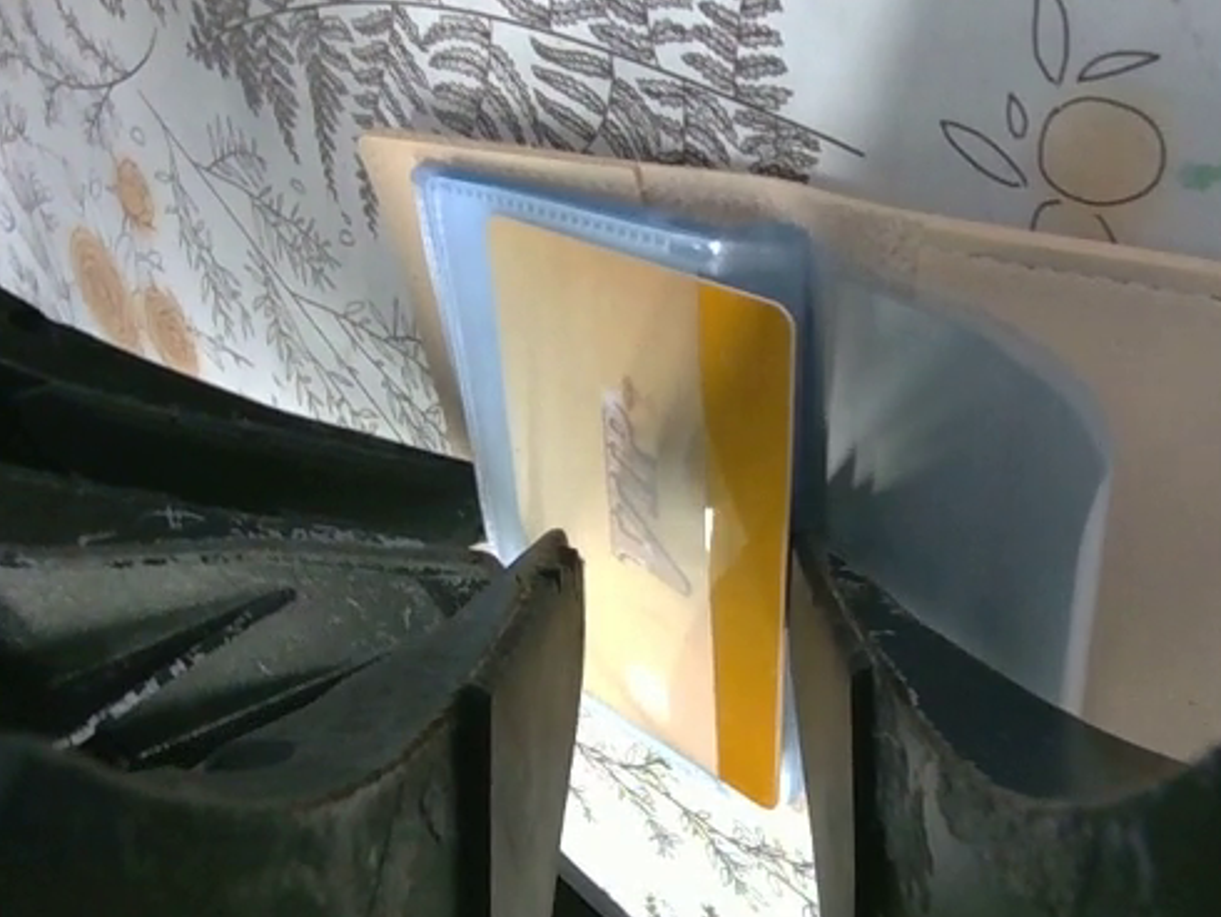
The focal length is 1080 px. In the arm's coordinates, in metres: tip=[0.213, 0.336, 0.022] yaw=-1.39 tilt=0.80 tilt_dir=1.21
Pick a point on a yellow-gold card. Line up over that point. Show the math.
Yellow-gold card: at (646, 355)
Going straight down, the gripper lands at: (695, 544)
Offset right in the image ≈ -0.007 m
Offset up in the image ≈ 0.027 m
Image right, in the arm's axes = (cos(yaw), sin(yaw)) = (cos(-1.39), sin(-1.39)) = (0.180, -0.984)
Image up, in the arm's axes = (-sin(yaw), cos(yaw)) = (0.984, 0.180)
Move = offset right × image right + offset up × image up = -0.007 × (0.180, -0.984) + 0.027 × (0.984, 0.180) = (0.025, 0.012) m
Target = tip + move = (0.213, 0.336) + (0.025, 0.012) = (0.238, 0.348) m
Length of the move = √(0.025² + 0.012²) = 0.028 m
Lined up before moving (within 0.02 m)? 0.028 ≥ 0.02, so no
